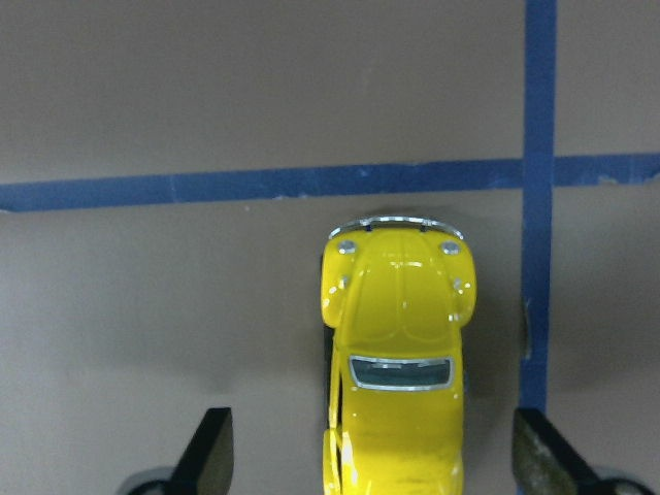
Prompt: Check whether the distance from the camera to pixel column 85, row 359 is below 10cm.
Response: No.

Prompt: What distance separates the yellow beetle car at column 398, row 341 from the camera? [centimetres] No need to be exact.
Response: 14cm.

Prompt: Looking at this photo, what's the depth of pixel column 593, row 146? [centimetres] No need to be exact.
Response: 16cm.

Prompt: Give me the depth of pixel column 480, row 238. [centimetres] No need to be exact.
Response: 17cm.

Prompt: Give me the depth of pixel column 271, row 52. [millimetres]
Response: 158mm.

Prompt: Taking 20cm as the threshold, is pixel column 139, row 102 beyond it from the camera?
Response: No.

